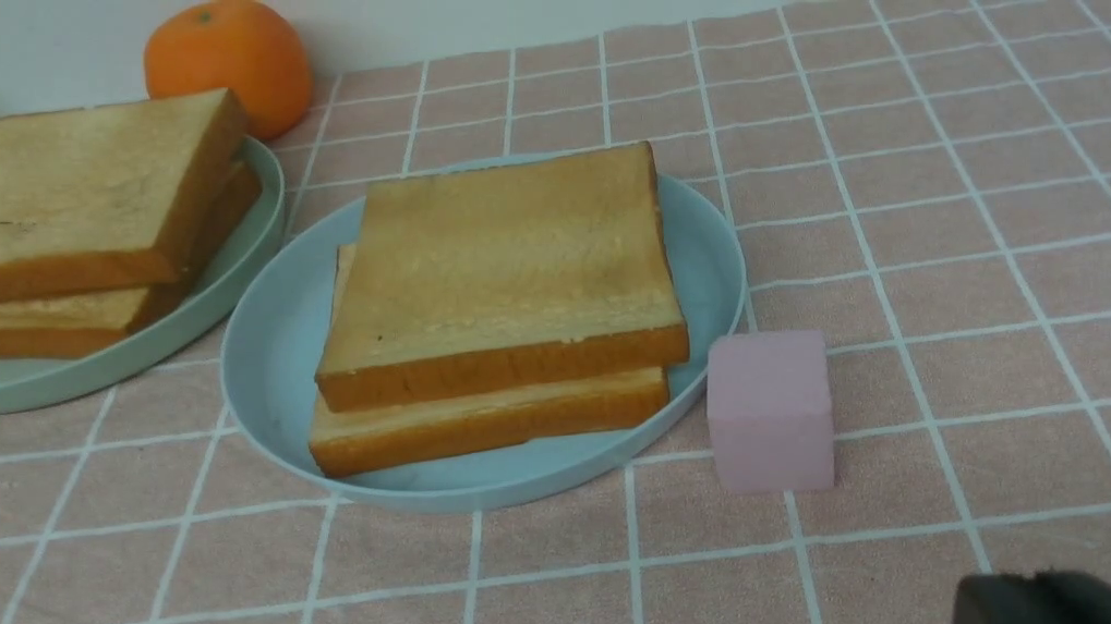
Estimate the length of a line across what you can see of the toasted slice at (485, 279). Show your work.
Real span ~ 12.4 cm
Endpoints: (340, 301), (664, 253)
Span in the image = sqrt((664 - 340)**2 + (301 - 253)**2) = 328 px
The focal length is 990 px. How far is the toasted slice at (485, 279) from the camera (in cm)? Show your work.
Distance from the camera = focal length * real span / span in the image = 990 * 12.4 / 328 = 37.4 cm
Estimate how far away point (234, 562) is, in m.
0.35
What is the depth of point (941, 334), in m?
0.38
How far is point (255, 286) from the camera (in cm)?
41.6
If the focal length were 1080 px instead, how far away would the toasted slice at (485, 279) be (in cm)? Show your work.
Distance from the camera = focal length * real span / span in the image = 1080 * 12.4 / 328 = 40.8 cm
